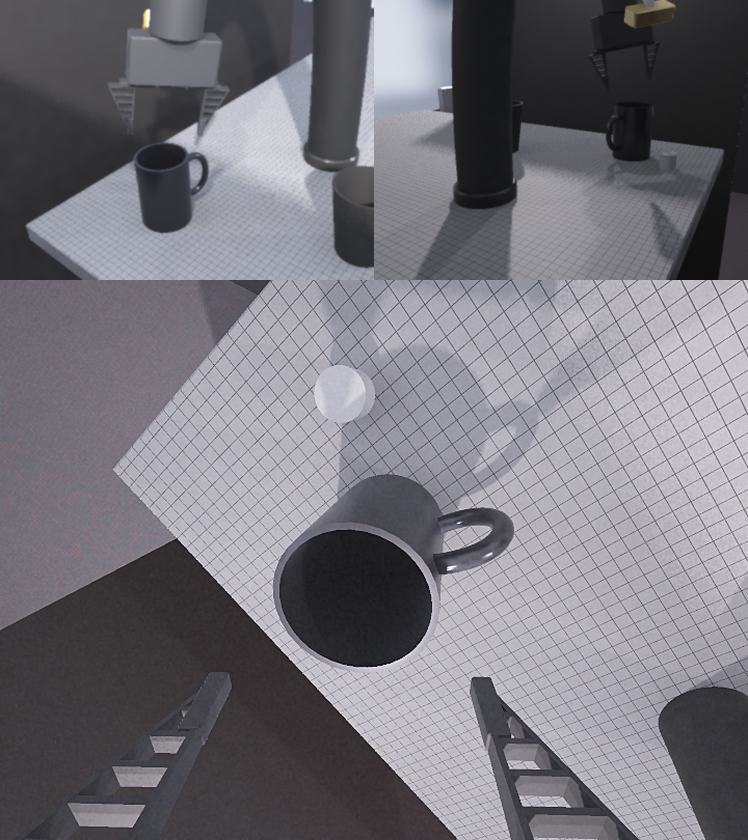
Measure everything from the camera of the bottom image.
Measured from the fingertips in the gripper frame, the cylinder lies 1.0 centimetres to the left, 8.8 centimetres up and 11.8 centimetres forward.
